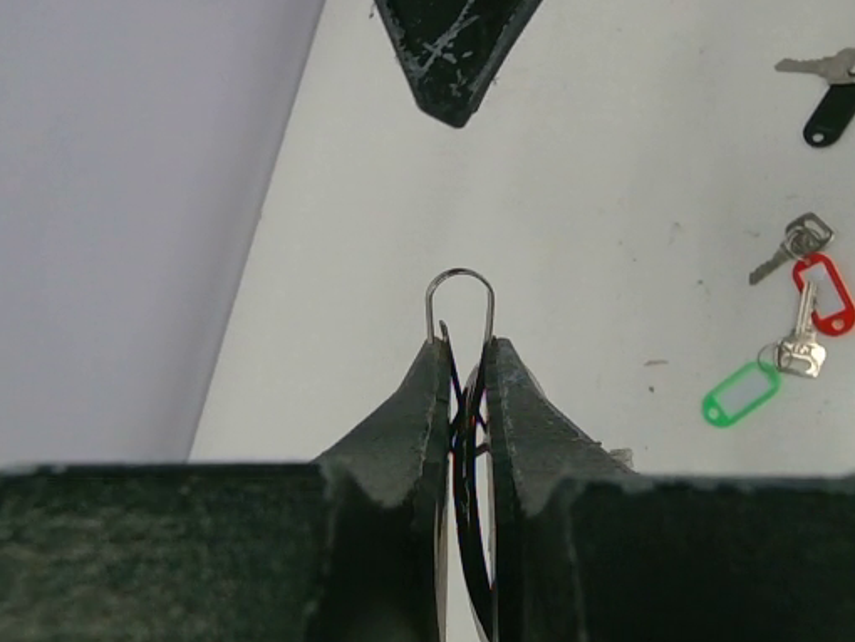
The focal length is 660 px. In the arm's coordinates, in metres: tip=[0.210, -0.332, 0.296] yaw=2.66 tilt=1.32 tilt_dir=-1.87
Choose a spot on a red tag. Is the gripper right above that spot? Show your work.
Red tag: pixel (835, 310)
Where the gripper would land: (767, 460)
Error right in the picture ≈ 0.047 m
Error up in the picture ≈ 0.076 m
Picture right, in the arm's axes = (cos(yaw), sin(yaw)) = (cos(2.66), sin(2.66)) = (-0.886, 0.463)
Picture up, in the arm's axes = (-sin(yaw), cos(yaw)) = (-0.463, -0.886)
Move = error right × picture right + error up × picture up = 0.047 × (-0.886, 0.463) + 0.076 × (-0.463, -0.886) = (-0.077, -0.046) m
Target = tip + move = (0.210, -0.332) + (-0.077, -0.046) = (0.133, -0.378) m
Length of the move = √((-0.077)² + (-0.046)²) = 0.090 m
Lined up (within 0.02 m)? 0.090 ≥ 0.02, so no
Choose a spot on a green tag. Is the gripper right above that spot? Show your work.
Green tag: pixel (753, 383)
Where the gripper would land: (767, 460)
Error right in the picture ≈ -0.002 m
Error up in the picture ≈ 0.042 m
Picture right, in the arm's axes = (cos(yaw), sin(yaw)) = (cos(2.66), sin(2.66)) = (-0.886, 0.463)
Picture up, in the arm's axes = (-sin(yaw), cos(yaw)) = (-0.463, -0.886)
Move = error right × picture right + error up × picture up = -0.002 × (-0.886, 0.463) + 0.042 × (-0.463, -0.886) = (-0.018, -0.038) m
Target = tip + move = (0.210, -0.332) + (-0.018, -0.038) = (0.192, -0.370) m
Length of the move = √((-0.018)² + (-0.038)²) = 0.042 m
Lined up (within 0.02 m)? 0.042 ≥ 0.02, so no
